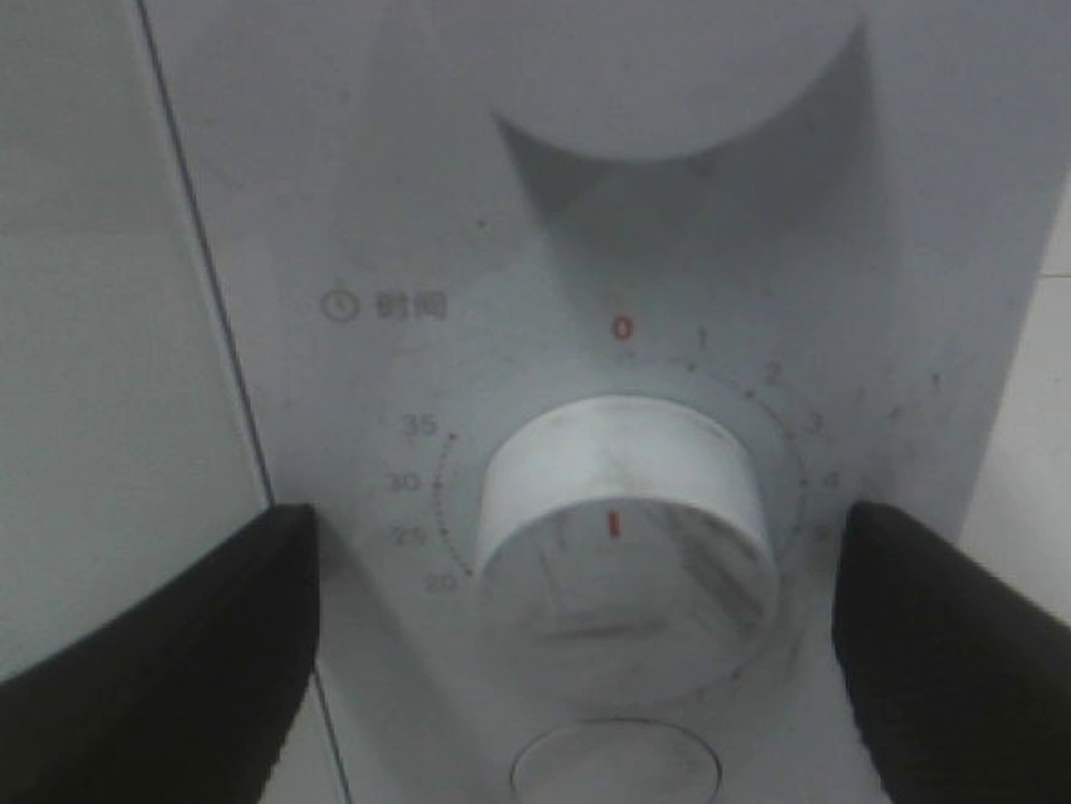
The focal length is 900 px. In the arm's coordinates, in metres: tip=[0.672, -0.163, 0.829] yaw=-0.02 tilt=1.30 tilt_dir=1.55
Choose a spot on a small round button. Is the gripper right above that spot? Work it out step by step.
Small round button: pixel (610, 772)
Where the gripper would land: (582, 569)
Gap right in the picture ≈ 0.006 m
Gap up in the picture ≈ 0.001 m
Picture right, in the arm's axes = (cos(yaw), sin(yaw)) = (cos(-0.02), sin(-0.02)) = (1.000, -0.020)
Picture up, in the arm's axes = (-sin(yaw), cos(yaw)) = (0.020, 1.000)
Move = gap right × picture right + gap up × picture up = 0.006 × (1.000, -0.020) + 0.001 × (0.020, 1.000) = (0.006, 0.001) m
Goal = tip + move = (0.672, -0.163) + (0.006, 0.001) = (0.678, -0.162) m
Length of the move = √(0.006² + 0.001²) = 0.006 m
Lined up (within 0.02 m)? 0.006 < 0.02, so yes
